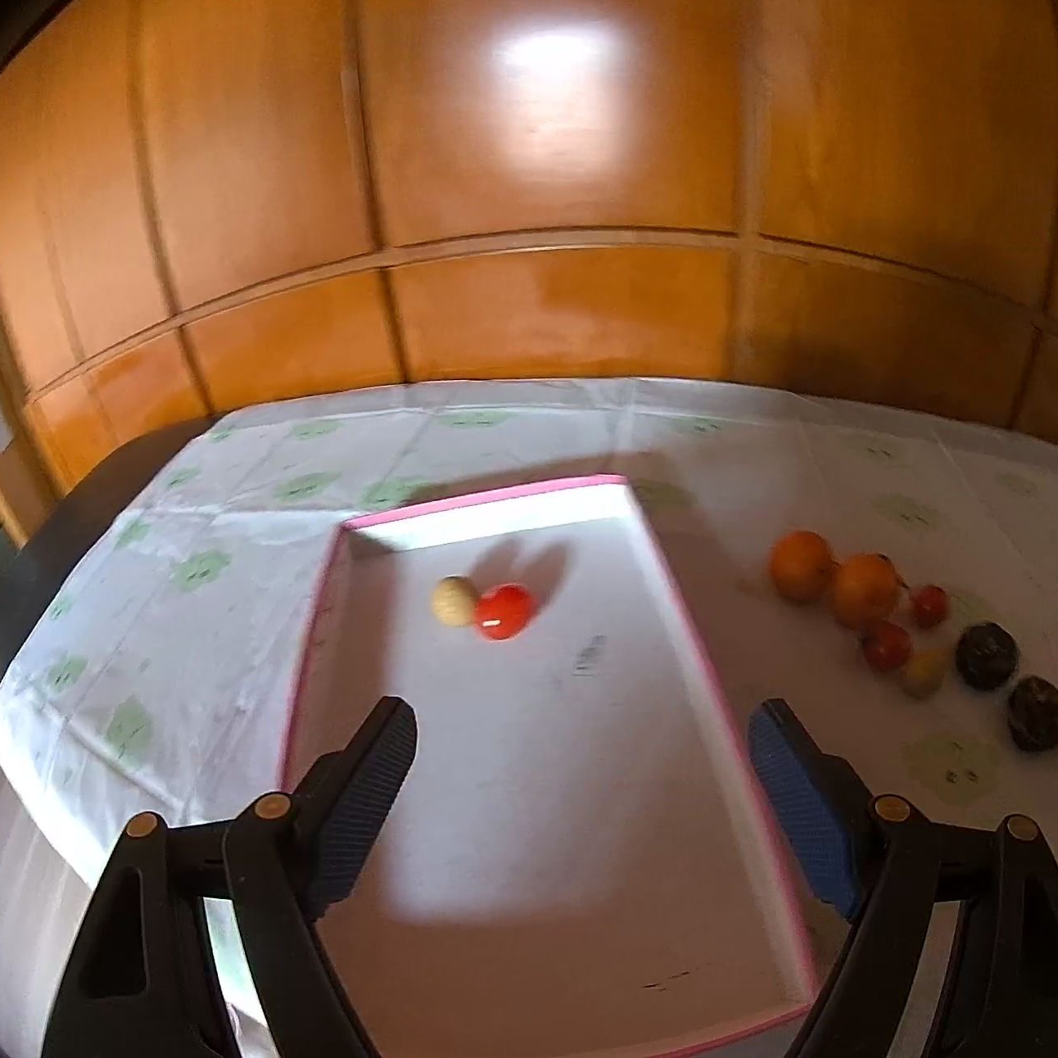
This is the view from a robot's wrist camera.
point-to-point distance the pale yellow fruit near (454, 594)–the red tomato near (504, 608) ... 29mm
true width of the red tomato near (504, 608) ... 32mm
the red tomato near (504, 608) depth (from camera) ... 246mm
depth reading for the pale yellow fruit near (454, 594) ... 253mm
